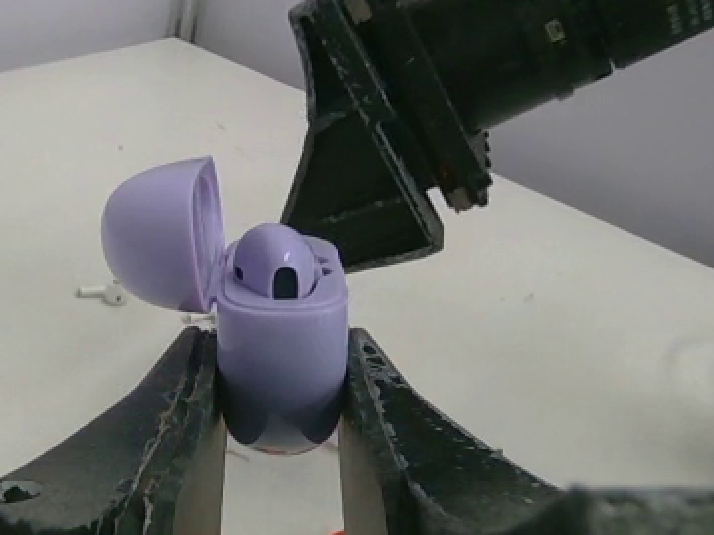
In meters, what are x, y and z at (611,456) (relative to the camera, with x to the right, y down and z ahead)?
(0.149, 0.111, 0.475)

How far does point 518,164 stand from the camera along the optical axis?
2.721 feet

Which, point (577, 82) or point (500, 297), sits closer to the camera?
point (577, 82)

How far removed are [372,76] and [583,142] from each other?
0.568 meters

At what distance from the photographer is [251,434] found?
11.9 cm

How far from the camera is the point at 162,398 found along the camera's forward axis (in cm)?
10.4

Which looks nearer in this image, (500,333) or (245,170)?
(500,333)

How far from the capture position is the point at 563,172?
0.809 m

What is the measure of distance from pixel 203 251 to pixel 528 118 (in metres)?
0.737

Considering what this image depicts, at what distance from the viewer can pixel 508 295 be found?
0.604m

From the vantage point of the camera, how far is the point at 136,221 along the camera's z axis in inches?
4.46

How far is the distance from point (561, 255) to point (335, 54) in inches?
17.97

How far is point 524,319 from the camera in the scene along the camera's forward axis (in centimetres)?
57.9

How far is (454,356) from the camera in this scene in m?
0.519

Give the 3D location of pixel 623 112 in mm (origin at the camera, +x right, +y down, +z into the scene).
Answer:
(252, -148, 763)

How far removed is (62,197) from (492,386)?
0.334m

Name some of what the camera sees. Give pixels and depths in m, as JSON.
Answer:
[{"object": "open lilac charging case", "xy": [279, 345], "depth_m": 0.111}]

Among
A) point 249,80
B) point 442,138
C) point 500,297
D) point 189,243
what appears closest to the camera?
point 189,243
